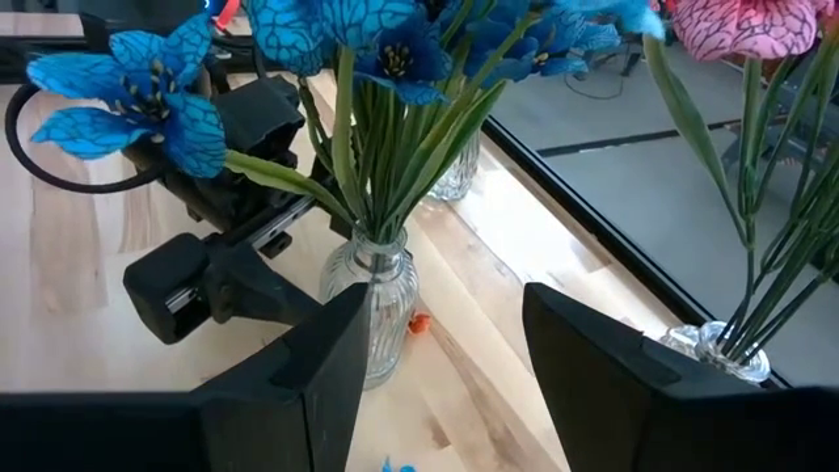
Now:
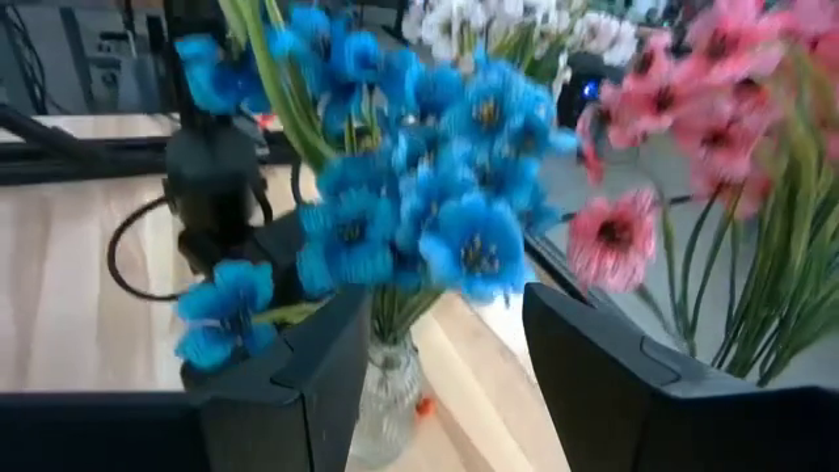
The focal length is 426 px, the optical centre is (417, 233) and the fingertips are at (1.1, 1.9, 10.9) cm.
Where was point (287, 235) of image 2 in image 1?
[246, 112]
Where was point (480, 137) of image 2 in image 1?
out of view
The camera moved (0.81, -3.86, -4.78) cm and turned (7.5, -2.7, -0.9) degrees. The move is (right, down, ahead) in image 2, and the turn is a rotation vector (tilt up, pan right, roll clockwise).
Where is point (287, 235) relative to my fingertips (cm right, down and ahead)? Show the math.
Match in image 1: (246, 112)
Lens distortion: small
With the camera's turn undone = (246, 112) rotated by (-7.5, 2.7, 0.9) degrees = (275, 170)
Parallax in y = 170 - 235 = -65 px
Pixels from centre = 170 - 233 = -63 px
Depth = (focal length * move down - pixels from centre * move ahead) / parallax = (426 * (-3.86) - (-63) * (-4.78)) / (-65) = (-1644.36 - 301.14) / (-65) = -1945.5 / (-65) = 29.9 cm
Right of the camera = (x - centre x) * depth / focal length = (287 - 417) * 29.9 / 426 = -9.1 cm
Down from the camera = (y - centre y) * depth / focal length = (235 - 233) * 29.9 / 426 = 0.1 cm
Offset = (right, down, depth) - fingertips = (-9.1, 0.1, 29.9) - (1.1, 1.9, 10.9) = (-10.2, -1.8, 19.0) cm
Between the fingers? no
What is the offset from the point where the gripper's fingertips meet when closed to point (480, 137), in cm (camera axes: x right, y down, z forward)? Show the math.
Match in image 1: out of view, so can't triangulate
Estimated depth ~ 15.2 cm
Right of the camera = (x - centre x) * depth / focal length = (480 - 417) * 15.2 / 426 = 2.2 cm
Down from the camera = (y - centre y) * depth / focal length = (137 - 233) * 15.2 / 426 = -3.4 cm
Offset = (right, down, depth) - fingertips = (2.2, -3.4, 15.2) - (1.1, 1.9, 10.9) = (1.1, -5.3, 4.3) cm
Between the fingers? no
